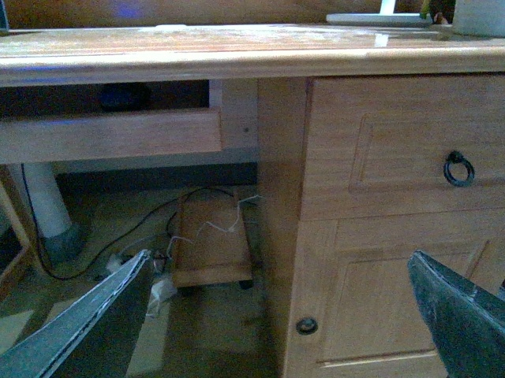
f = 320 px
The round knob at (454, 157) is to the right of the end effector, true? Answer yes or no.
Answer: Yes
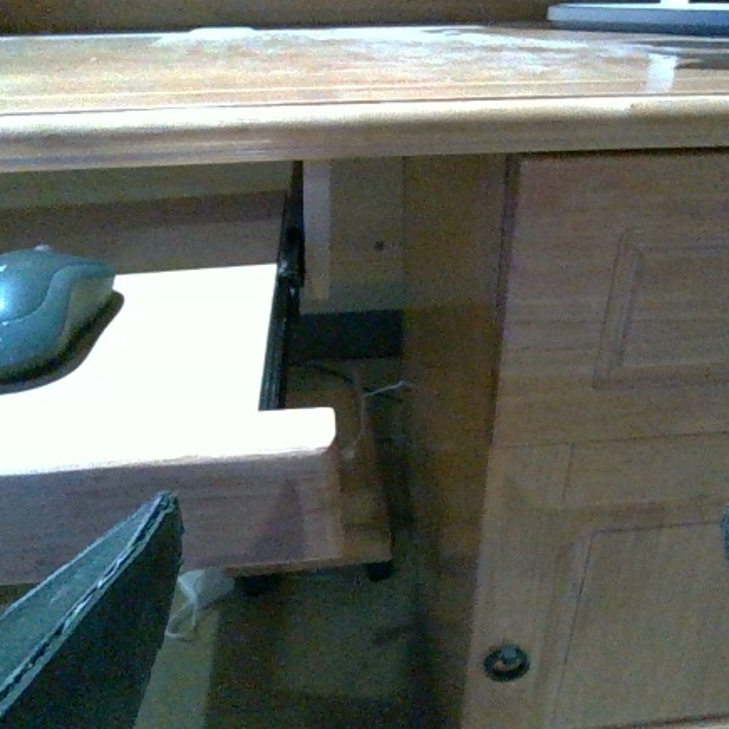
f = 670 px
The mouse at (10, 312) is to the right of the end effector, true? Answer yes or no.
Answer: No
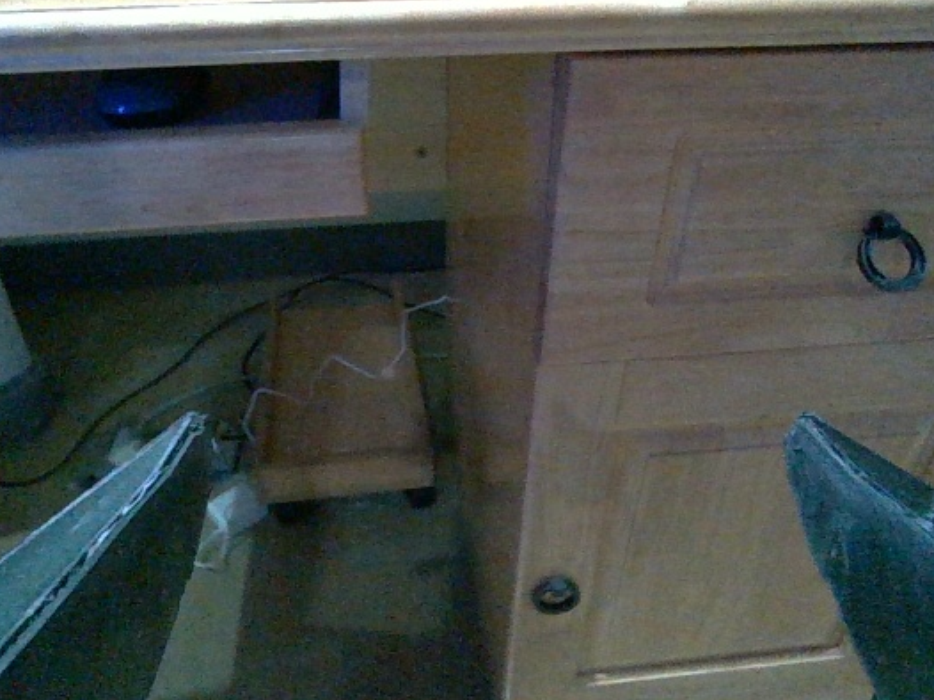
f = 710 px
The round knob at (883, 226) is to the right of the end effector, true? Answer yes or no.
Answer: Yes
